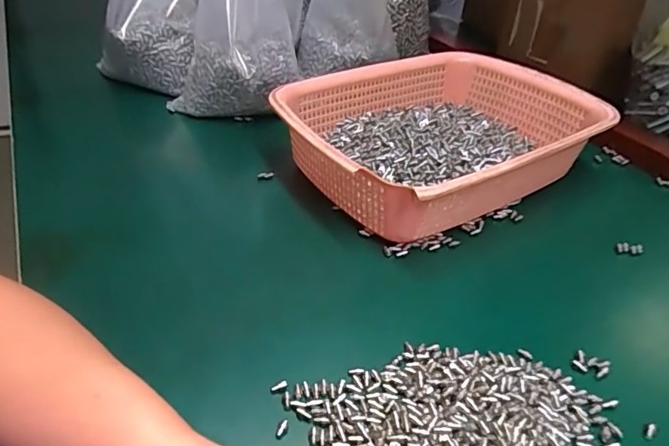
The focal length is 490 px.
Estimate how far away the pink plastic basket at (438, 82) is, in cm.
48.1
